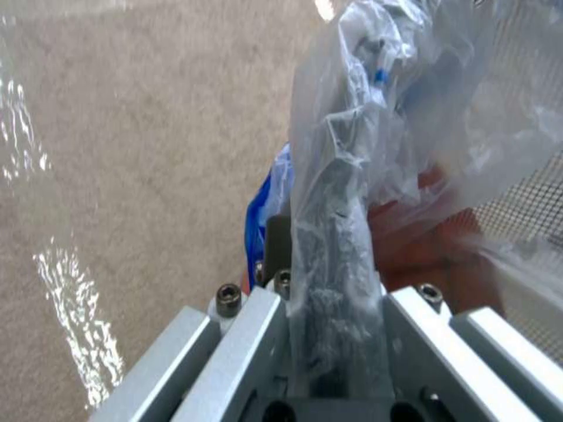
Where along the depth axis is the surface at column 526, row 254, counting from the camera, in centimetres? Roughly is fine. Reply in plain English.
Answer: Looking through the camera, the surface at column 526, row 254 is about 19 centimetres away.
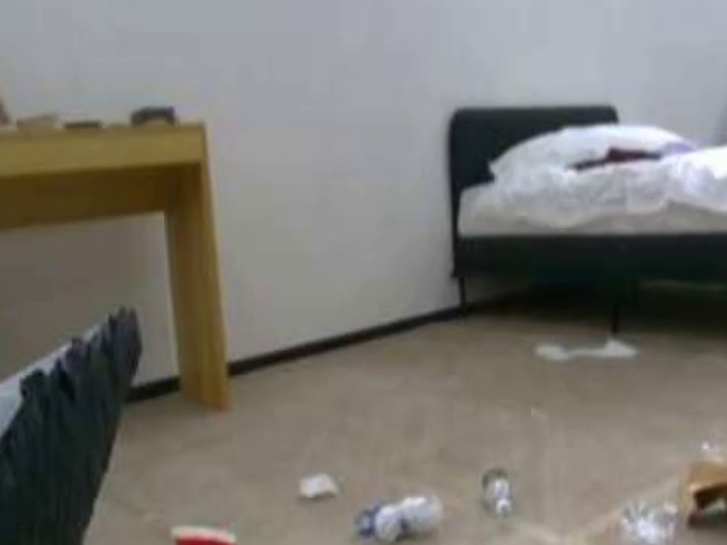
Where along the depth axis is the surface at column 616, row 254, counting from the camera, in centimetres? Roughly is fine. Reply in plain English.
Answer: Looking through the camera, the surface at column 616, row 254 is about 318 centimetres away.
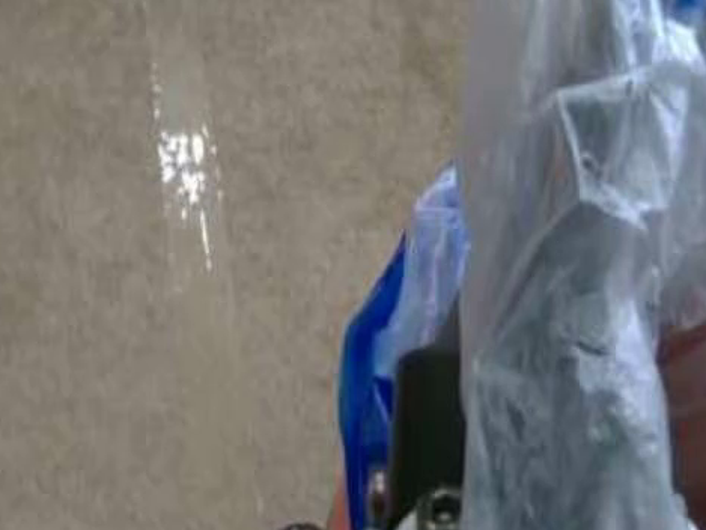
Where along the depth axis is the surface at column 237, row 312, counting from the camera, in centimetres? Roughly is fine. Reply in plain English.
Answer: Looking through the camera, the surface at column 237, row 312 is about 53 centimetres away.
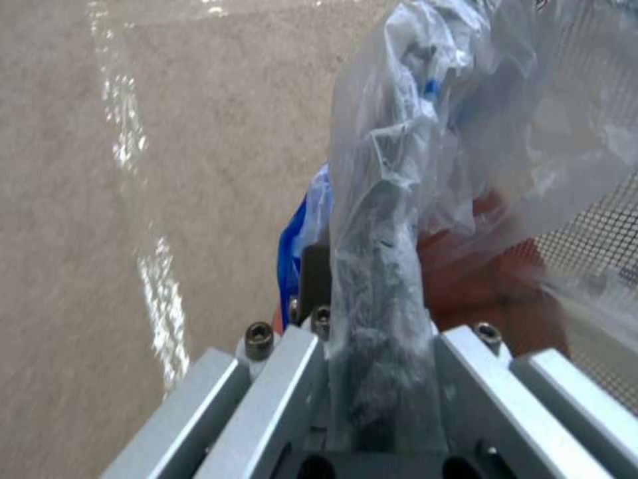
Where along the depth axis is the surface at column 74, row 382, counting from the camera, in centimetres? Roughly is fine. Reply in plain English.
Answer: Looking through the camera, the surface at column 74, row 382 is about 35 centimetres away.
